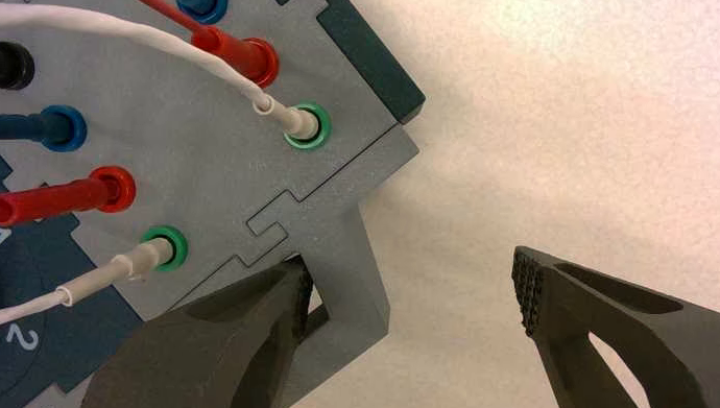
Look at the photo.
[INFO] the surface at column 91, row 234 depth value (m): 0.14
[INFO] the surface at column 216, row 94 camera distance (m): 0.13
[INFO] more distant of the surface at column 600, row 46 / the surface at column 218, row 239: surface at column 600, row 46
[INFO] depth to the surface at column 286, row 27 (m): 0.12
[INFO] camera range to the surface at column 321, row 262 (m): 0.13
[INFO] the surface at column 693, row 373 depth estimate (m): 0.07
